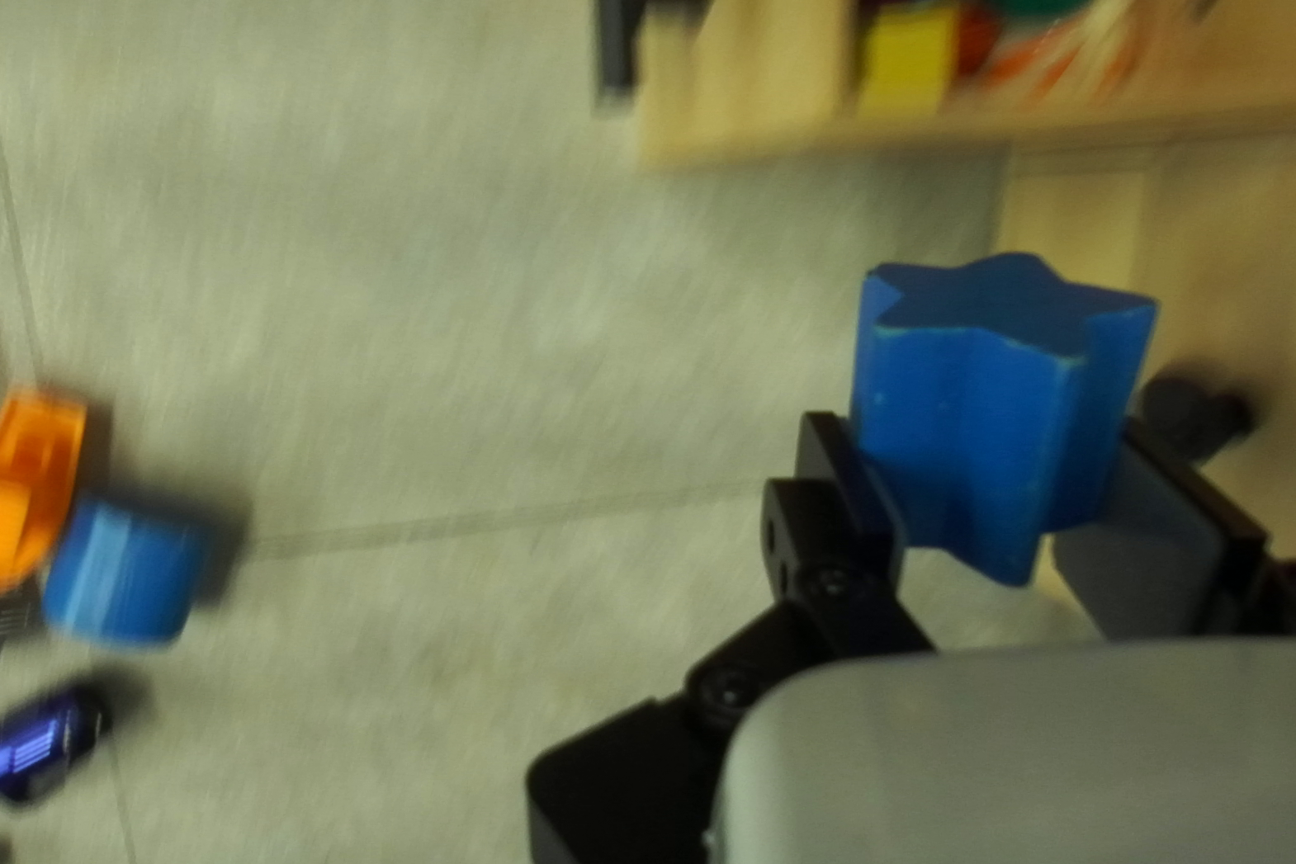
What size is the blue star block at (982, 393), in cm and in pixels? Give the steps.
True size ≈ 5.1 cm
Opposite edges: (939, 546), (1023, 254)
Size in pixels = √((1023 − 939)² + (546 − 254)²) = 304 px
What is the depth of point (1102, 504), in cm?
14.3
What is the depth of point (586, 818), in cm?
9.2
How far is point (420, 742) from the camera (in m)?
0.361
